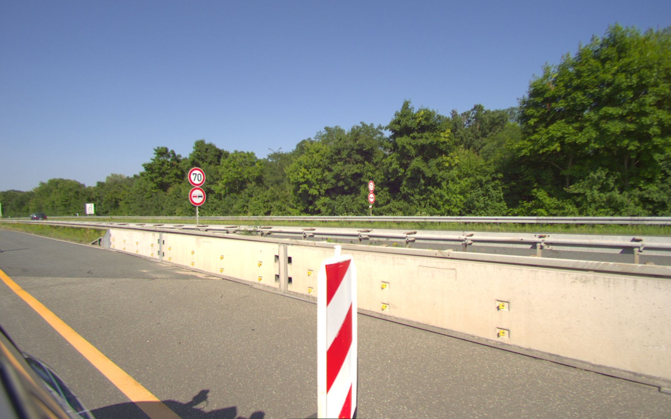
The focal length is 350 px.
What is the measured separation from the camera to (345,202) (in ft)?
94.6

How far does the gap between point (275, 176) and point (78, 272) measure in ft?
170

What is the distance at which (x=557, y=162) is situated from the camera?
2067cm

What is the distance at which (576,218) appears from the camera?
1617cm

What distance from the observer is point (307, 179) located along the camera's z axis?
102 ft

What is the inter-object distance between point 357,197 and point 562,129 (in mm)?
14935

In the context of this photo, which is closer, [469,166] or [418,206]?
[469,166]

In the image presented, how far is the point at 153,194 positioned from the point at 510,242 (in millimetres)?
53416

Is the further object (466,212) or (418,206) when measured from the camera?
(418,206)

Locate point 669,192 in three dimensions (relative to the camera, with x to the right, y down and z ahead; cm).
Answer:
(1577, -71, 1621)

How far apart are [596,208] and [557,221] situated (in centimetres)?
316

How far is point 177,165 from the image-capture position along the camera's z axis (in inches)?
2131

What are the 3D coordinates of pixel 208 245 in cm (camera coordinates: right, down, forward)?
(-284, 84, 813)

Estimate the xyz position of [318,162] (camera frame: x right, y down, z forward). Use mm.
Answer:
(-1076, -4185, 32409)

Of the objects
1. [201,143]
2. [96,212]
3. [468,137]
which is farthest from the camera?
[96,212]

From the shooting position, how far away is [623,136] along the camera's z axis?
622 inches

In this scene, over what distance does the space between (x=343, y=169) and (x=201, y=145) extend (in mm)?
25150

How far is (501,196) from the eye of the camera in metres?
21.3

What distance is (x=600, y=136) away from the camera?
52.5 feet

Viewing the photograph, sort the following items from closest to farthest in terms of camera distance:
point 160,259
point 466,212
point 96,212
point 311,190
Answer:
point 160,259 → point 466,212 → point 311,190 → point 96,212

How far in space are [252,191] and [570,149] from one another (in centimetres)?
2886

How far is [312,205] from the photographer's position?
34797mm

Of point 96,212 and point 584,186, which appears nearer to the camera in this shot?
point 584,186
